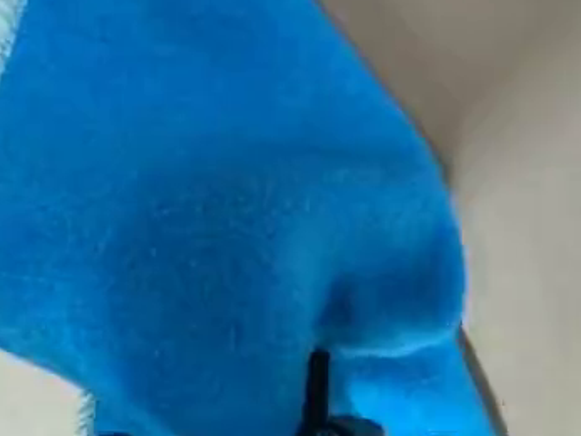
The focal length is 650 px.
Compute the depth of the point at (446, 428) in camera coordinates. (Unit: mm) No need to be exact. Answer: 185 millimetres
How much greater is the camera distance to the point at (434, 309) than to the point at (205, 316), in mm? No need to be exact. Answer: 23 millimetres
How far does the camera sit from the point at (278, 140), in mm? No need to be exact. Answer: 145 millimetres
